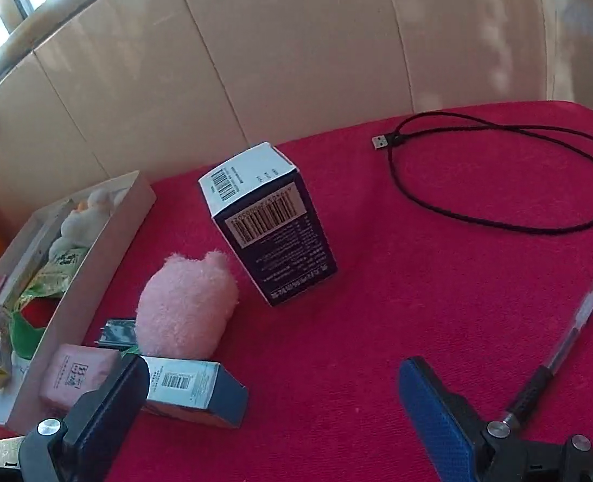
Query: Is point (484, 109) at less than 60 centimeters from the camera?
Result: Yes
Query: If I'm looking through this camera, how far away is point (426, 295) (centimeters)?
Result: 18.2 centimeters
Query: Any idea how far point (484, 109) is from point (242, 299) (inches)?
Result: 12.9 inches
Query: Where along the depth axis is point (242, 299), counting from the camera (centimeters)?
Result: 22.2 centimeters
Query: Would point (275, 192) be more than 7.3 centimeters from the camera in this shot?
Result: Yes
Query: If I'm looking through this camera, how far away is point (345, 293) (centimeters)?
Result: 20.1 centimeters
